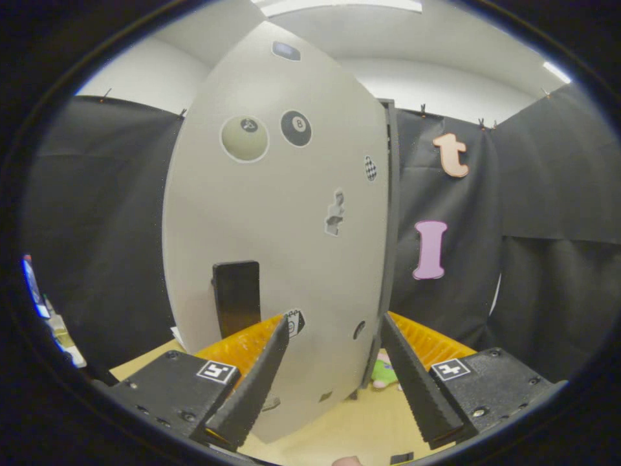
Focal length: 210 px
In this image, the depth of the point at [475, 266] is roughly 787 millimetres.
Going straight from the point at [169, 326] to the point at [469, 320] covers 1648 millimetres.
The point at [457, 299] lies at a distance from the point at [475, 266] of about 203 millimetres.
The actual distance between the point at [454, 251] and the point at [439, 140] is close to 644 millimetres.
The distance from the camera to the point at [169, 326] comes out to 899 millimetres.
